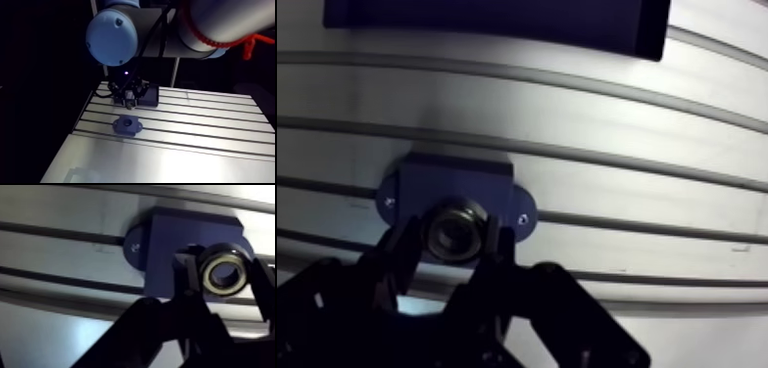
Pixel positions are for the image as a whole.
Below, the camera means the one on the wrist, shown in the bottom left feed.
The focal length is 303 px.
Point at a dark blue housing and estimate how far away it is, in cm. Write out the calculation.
Position in the image: (183, 236)
Edges: (134, 266), (232, 217)
Span in pixels = sqrt((232 - 134)**2 + (266 - 217)**2) = 110 px
Actual span ~ 9.7 cm
Distance from the camera = focal length * actual span / span in pixels = 303 * 9.7 / 110 = 26.7 cm
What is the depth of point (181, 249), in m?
0.248
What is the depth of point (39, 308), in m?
0.285
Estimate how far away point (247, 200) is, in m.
0.264
